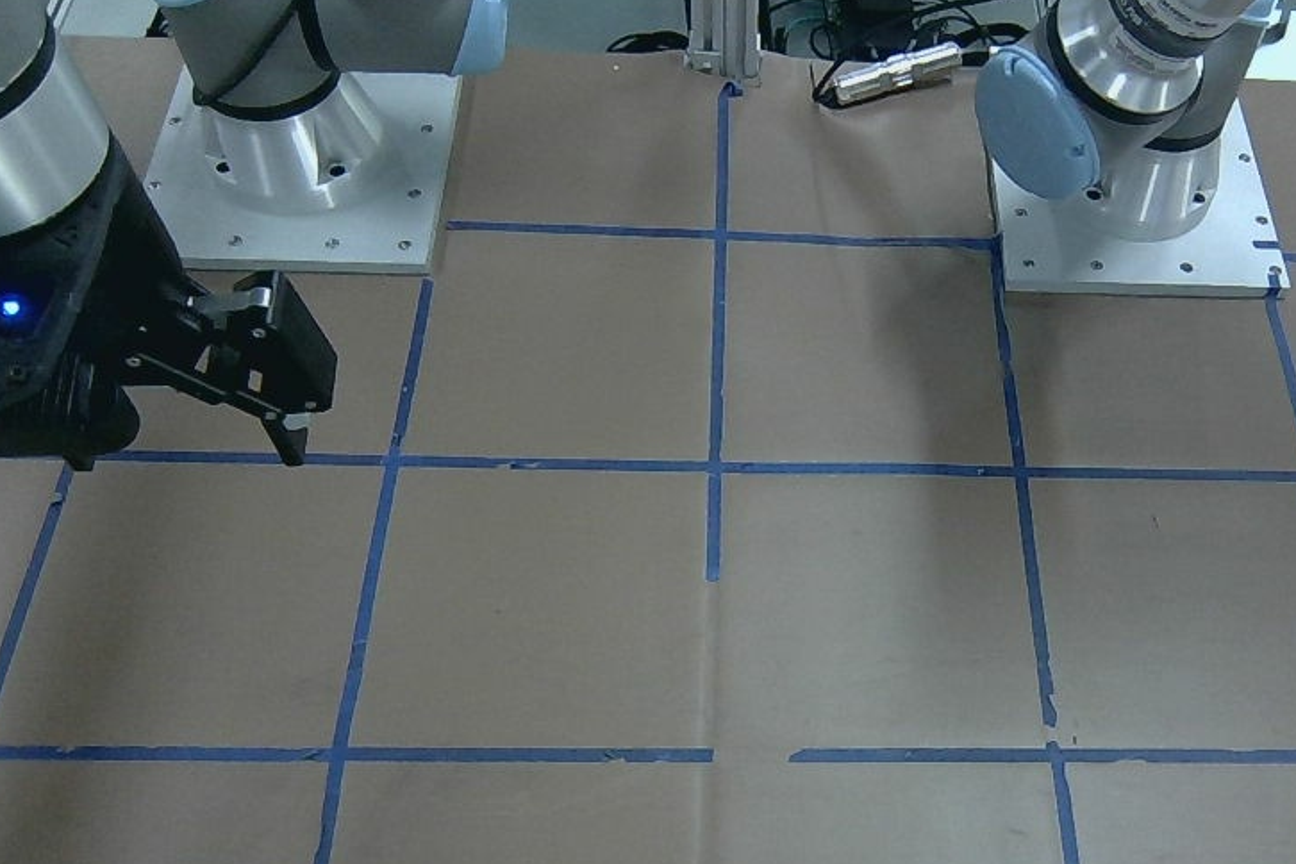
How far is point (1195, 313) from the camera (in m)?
1.081
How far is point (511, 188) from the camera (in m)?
1.109
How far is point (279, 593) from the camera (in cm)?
90.1
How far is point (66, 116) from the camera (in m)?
0.387
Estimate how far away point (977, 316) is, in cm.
106.1
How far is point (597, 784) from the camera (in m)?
0.837
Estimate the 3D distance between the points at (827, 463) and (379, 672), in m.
0.369
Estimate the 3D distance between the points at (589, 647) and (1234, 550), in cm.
49.2
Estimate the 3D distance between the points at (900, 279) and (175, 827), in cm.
70.0
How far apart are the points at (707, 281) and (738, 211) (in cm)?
8.7
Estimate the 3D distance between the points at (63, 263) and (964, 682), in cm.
63.0
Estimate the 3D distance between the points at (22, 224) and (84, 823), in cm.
54.3
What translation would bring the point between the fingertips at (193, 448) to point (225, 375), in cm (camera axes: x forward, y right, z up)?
-6.1, 4.3, 2.4
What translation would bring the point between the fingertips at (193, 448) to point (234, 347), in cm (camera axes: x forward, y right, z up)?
-7.0, 5.1, 3.3
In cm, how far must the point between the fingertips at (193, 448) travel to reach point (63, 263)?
17.4
